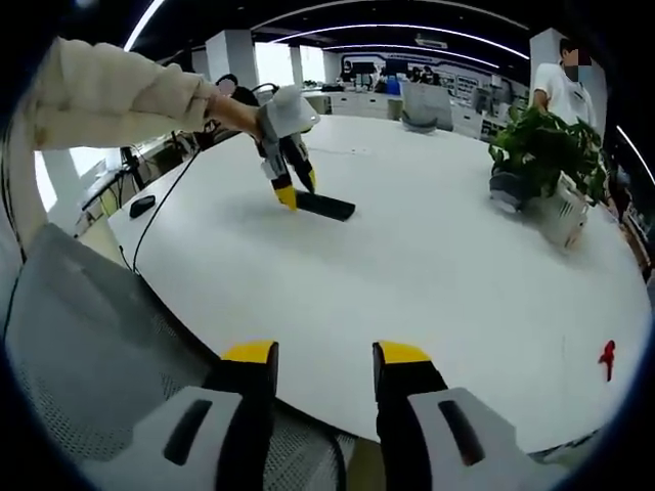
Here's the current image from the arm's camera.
Estimate the distance between the camera and the remote at x=326, y=208. Give it in centimetres. Answer in a sentence. The remote at x=326, y=208 sits about 36.2cm away.
How much distance separates the camera from the spot at x=409, y=221? Give it in centimetres. Tell me briefly. Estimated at 34.3cm.
how far between the spot at x=351, y=78 and the remote at x=326, y=208
Give it in centimetres. Tell me briefly. Around 538.3cm.
Judging from the image, how far is the spot at x=248, y=288 from the spot at x=171, y=353? Give it in centimetres. Answer in a sentence. My estimate is 14.1cm.
